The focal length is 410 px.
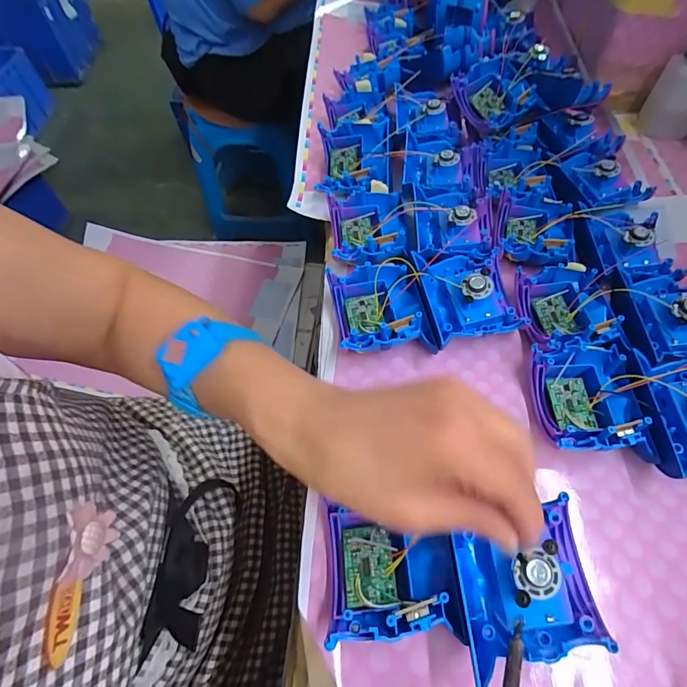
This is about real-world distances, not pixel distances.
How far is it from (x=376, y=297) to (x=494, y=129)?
26.4cm

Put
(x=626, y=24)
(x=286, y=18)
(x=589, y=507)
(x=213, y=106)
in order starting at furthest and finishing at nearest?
1. (x=213, y=106)
2. (x=286, y=18)
3. (x=626, y=24)
4. (x=589, y=507)

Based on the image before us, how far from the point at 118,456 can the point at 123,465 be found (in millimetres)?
10

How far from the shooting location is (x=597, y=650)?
235 millimetres

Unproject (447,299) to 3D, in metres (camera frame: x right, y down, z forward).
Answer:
(0.098, -0.040, 0.367)

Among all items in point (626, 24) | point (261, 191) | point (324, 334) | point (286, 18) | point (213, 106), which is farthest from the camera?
point (261, 191)

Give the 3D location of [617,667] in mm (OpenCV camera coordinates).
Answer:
(163, 191, 230)

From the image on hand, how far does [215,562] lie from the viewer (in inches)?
14.99

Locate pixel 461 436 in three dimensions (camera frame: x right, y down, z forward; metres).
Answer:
(0.051, 0.039, 0.170)

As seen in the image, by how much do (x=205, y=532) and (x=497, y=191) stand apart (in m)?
0.43

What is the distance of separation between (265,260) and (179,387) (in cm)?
82.4

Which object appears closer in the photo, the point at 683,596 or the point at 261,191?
the point at 683,596

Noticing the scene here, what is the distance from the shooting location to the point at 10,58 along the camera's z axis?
1666 millimetres

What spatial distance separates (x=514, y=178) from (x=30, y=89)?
2.07 m

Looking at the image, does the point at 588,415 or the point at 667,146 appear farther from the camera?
the point at 667,146

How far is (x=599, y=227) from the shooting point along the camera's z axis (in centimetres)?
38.4

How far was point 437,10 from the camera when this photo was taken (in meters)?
0.57

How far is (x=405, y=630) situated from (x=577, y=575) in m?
0.11

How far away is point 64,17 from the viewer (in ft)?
6.05

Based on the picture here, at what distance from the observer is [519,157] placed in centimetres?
45.0

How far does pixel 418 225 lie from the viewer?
383 mm

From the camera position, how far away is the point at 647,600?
0.24 metres

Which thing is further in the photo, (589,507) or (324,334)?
(324,334)
